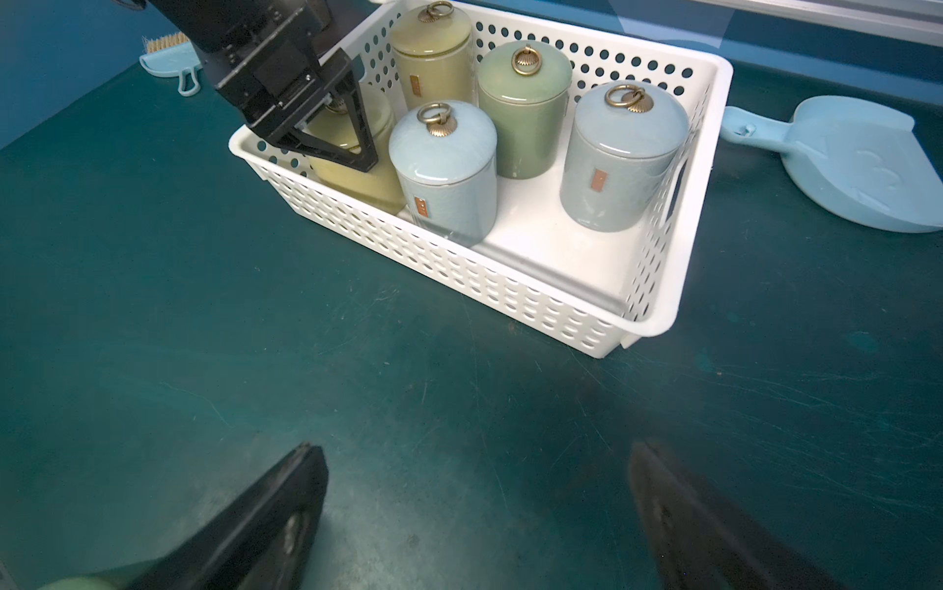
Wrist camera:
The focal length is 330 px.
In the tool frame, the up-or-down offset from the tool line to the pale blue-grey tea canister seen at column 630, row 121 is 8 cm up.
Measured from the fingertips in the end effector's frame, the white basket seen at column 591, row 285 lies 10 cm to the right, 4 cm down and 19 cm forward.
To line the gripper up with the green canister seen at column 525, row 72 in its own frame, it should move 4 cm to the right and 11 cm up.
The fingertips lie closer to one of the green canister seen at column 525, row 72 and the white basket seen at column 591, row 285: the white basket.
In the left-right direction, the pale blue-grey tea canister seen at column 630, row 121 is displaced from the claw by 11 cm to the right.
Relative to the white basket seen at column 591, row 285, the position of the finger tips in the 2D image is lower.
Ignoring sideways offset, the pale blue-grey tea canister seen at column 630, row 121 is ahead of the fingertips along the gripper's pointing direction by 20 cm.
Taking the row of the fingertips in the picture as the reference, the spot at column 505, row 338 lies above it.
